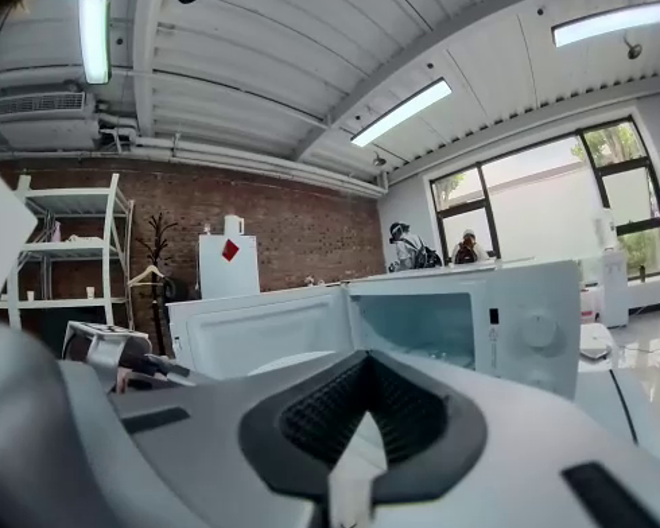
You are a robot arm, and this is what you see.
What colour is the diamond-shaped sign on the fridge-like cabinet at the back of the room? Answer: The diamond-shaped sign is red.
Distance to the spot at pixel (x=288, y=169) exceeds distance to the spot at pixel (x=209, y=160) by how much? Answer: by 0.43 m
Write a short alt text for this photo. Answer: A wide-angle view over a gripper towards an open microwave in a large room with shelves, windows and people in the background.
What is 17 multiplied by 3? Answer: 51
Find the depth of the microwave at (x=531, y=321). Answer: I'd estimate 0.14 m.
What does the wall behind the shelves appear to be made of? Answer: It appears to be made of brick.
